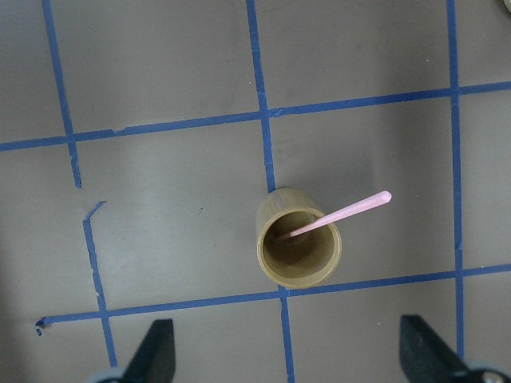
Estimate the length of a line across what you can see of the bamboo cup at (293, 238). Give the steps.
Real span: about 8.0 cm
Edges: (257, 238), (340, 238)
Apparent span = 340 - 257 = 83 px
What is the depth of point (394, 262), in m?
0.494
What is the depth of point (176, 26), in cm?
44.3
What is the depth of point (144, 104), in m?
0.458
